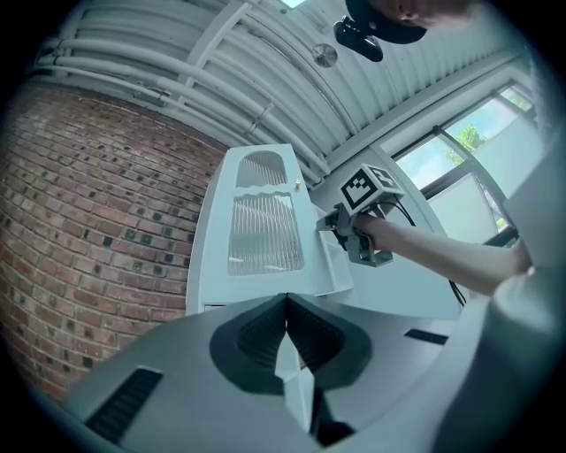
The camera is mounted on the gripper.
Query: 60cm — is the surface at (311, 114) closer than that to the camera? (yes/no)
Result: No
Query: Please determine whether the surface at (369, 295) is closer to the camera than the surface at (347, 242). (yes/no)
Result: No
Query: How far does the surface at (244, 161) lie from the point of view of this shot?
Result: 51.3cm
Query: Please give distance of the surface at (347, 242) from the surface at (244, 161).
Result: 49.4cm
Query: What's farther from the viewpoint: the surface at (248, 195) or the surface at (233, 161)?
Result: The surface at (233, 161)
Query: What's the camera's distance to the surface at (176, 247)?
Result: 49.3cm
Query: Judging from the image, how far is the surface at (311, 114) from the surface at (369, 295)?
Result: 190.7cm
